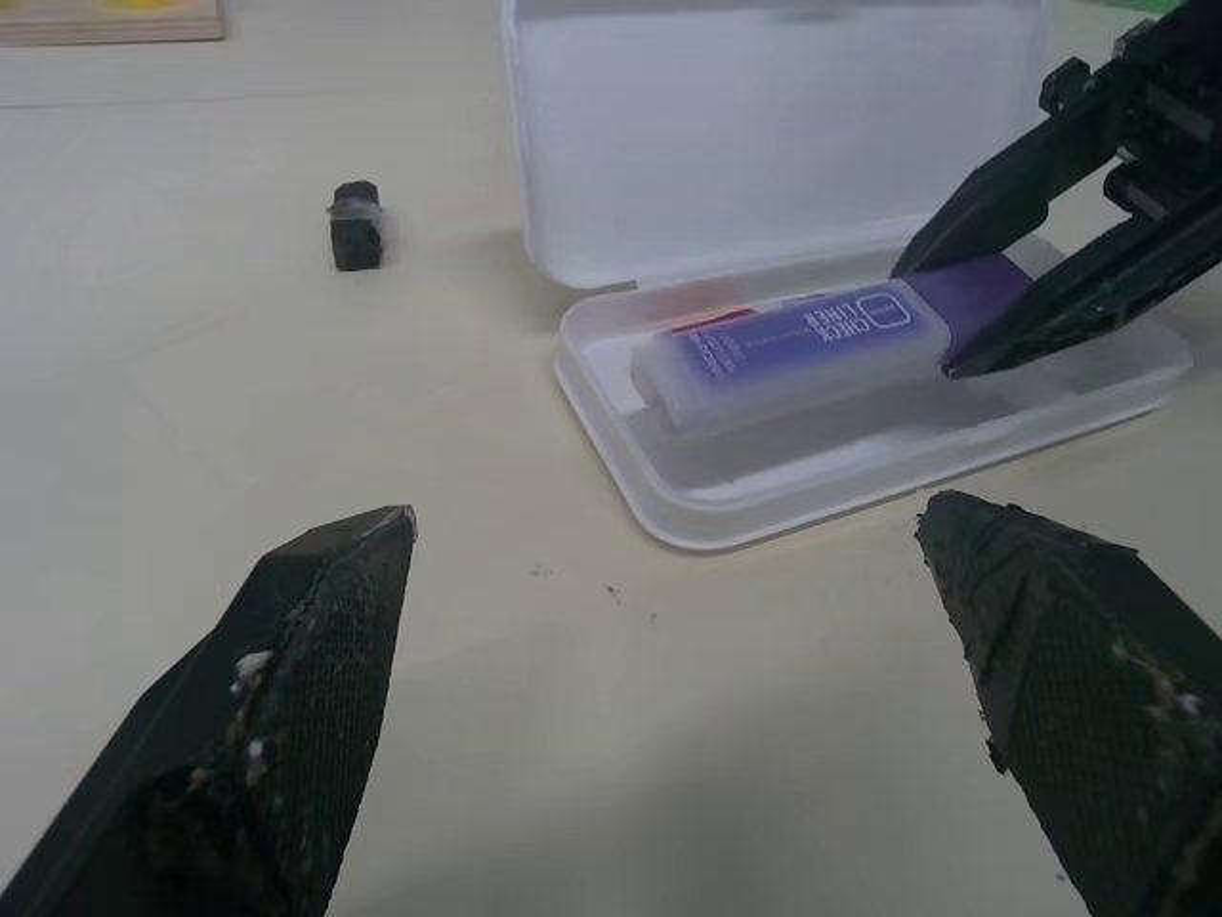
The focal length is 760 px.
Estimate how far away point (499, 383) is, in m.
0.22
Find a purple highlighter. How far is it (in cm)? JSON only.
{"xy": [808, 352], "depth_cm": 18.4}
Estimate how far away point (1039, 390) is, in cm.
23.9
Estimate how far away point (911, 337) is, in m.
0.19
